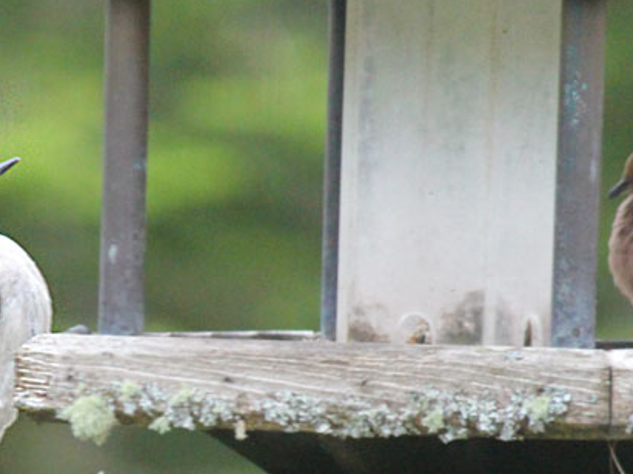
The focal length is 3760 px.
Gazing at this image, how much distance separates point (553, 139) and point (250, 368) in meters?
1.22

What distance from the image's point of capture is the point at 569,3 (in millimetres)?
7549

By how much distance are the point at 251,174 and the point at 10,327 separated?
1126 cm

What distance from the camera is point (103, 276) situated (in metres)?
8.04

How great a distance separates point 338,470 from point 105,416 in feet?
2.96

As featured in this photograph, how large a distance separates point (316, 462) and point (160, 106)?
14.0m

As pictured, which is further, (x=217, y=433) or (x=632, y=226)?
(x=632, y=226)

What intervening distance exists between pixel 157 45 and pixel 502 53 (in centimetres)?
1376

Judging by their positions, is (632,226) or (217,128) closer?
(632,226)

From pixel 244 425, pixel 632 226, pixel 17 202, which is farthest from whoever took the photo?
pixel 17 202

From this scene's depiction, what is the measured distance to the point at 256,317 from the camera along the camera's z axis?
74.5ft

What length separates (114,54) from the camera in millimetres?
7931

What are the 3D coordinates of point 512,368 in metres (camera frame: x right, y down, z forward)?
(0.38, 0.26, 7.33)

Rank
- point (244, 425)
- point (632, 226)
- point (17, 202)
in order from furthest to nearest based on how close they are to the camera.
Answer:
point (17, 202) > point (632, 226) > point (244, 425)

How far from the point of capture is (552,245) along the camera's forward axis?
8.30m

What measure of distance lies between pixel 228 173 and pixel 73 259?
1.72m

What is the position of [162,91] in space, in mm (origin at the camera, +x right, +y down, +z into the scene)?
(-917, -867, 22371)

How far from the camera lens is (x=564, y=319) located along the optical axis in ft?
25.0

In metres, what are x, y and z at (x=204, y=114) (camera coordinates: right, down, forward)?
(-0.61, -0.67, 20.46)

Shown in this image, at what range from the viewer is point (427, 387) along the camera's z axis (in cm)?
736

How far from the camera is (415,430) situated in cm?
736

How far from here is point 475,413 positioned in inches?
288

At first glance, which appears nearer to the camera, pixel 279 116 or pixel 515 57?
pixel 515 57
